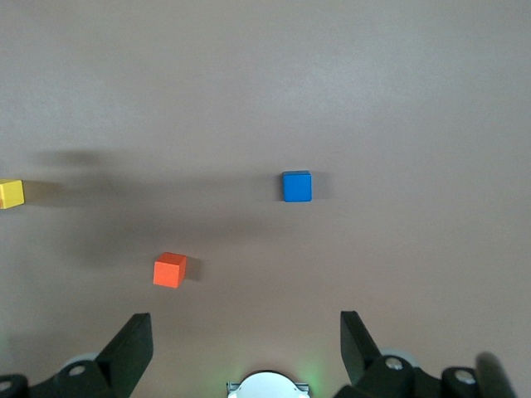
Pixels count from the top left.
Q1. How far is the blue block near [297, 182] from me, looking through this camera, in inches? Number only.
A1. 22.5

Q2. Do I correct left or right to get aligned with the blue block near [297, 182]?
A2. right

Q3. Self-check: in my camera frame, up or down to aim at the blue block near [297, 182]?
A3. up

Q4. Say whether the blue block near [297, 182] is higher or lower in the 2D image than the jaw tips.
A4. higher

